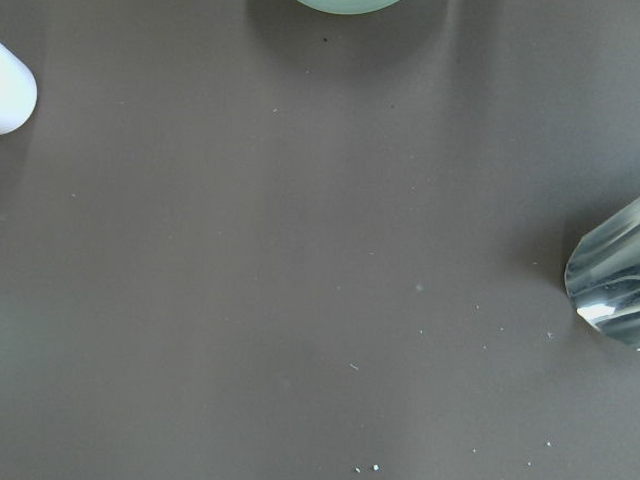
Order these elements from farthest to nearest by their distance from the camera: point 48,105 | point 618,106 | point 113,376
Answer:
1. point 48,105
2. point 113,376
3. point 618,106

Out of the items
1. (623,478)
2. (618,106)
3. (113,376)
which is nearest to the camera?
(623,478)

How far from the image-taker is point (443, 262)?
0.313 meters

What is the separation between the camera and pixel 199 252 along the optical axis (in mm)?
333

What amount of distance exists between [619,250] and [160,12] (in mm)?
335

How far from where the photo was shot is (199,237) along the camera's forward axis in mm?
334

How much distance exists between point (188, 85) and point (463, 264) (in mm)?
220

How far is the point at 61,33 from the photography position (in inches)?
14.24

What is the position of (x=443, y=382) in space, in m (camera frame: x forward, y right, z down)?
(0.306, 0.075, 0.087)

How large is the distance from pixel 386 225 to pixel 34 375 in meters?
0.258

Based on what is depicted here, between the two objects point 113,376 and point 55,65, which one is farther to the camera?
point 55,65

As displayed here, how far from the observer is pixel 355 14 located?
335mm

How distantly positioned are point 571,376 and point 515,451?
0.180 ft

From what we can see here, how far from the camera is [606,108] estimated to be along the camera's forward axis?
0.309 meters

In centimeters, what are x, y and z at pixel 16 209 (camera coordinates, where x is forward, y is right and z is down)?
(35.3, -21.5, -2.2)

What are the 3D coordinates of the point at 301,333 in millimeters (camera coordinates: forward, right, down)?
(319, -12, 60)

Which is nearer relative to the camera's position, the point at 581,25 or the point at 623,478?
the point at 623,478

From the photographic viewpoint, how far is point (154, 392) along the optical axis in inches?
12.88

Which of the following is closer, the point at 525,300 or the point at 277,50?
the point at 525,300

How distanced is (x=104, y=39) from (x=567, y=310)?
35.9cm

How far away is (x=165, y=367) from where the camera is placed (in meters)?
0.328

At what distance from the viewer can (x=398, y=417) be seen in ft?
1.006

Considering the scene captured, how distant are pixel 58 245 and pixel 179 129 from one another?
0.383 feet
